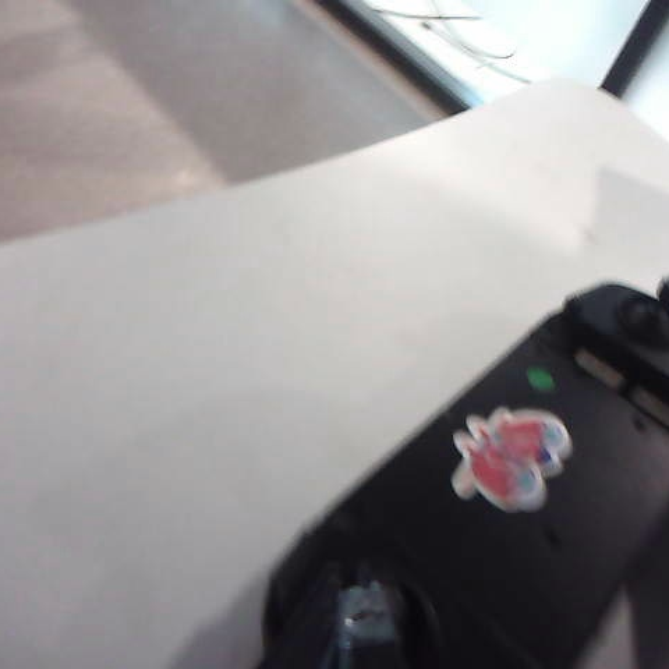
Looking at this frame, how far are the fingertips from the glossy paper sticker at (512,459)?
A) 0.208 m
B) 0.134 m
B)
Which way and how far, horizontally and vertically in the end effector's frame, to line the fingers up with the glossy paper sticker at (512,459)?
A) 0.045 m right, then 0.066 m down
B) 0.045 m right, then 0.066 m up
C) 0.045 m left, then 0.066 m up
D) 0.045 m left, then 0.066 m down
A)
